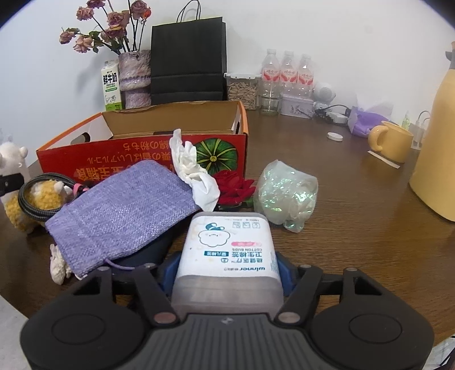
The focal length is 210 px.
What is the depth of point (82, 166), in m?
0.239
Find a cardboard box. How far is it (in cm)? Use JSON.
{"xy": [114, 149], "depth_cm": 22.6}
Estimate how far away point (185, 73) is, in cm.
58.5
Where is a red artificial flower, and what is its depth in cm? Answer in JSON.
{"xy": [236, 189], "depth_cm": 20.7}
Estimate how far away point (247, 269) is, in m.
0.101
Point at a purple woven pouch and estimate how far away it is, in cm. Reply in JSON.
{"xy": [130, 208], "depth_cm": 16.4}
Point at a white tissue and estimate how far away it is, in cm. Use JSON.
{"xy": [206, 191], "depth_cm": 18.5}
